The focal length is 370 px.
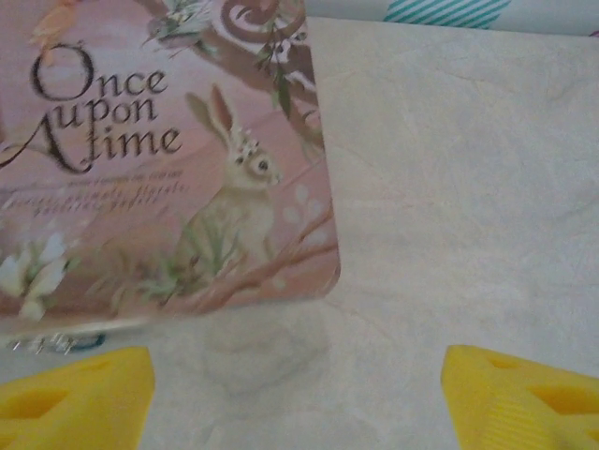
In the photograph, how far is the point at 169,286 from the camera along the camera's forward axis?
14.4 centimetres

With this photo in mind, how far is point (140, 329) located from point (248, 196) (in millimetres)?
123

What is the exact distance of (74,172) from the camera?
15.0 centimetres

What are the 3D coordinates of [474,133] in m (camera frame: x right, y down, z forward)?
(0.130, -0.067, 0.264)

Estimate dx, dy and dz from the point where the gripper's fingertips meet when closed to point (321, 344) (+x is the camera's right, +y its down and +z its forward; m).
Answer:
(0.016, 0.038, 0.134)

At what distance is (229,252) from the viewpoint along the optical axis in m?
0.148

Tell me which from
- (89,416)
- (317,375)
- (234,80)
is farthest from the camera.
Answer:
(317,375)

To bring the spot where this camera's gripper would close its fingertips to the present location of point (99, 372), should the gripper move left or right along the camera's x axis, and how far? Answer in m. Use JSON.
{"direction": "left", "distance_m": 0.041}

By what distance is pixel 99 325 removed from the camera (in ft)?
0.457

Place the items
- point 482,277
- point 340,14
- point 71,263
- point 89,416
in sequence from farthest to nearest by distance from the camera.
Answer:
1. point 340,14
2. point 482,277
3. point 71,263
4. point 89,416

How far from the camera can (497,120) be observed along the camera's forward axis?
10.54 inches

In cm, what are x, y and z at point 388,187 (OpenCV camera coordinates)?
(6.4, -2.7, 25.0)

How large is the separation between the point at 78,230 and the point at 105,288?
0.026 m

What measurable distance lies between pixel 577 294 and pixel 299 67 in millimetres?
238

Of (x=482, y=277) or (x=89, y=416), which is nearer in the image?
(x=89, y=416)

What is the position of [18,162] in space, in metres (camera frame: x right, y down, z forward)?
(-0.113, -0.026, 0.149)

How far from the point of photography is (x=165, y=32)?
0.542 ft

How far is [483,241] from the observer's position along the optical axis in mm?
249

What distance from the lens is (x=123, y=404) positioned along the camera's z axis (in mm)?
79

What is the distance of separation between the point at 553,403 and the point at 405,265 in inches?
6.68

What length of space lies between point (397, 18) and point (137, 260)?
0.262m

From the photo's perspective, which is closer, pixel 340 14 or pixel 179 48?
pixel 179 48

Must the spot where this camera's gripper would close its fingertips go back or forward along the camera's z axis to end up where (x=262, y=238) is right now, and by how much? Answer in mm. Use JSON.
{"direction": "forward", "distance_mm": 57}

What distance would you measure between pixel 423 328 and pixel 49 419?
216mm

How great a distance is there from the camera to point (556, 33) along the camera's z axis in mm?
293

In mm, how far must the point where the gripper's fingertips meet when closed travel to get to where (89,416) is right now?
46

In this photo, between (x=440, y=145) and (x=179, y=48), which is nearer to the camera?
(x=179, y=48)
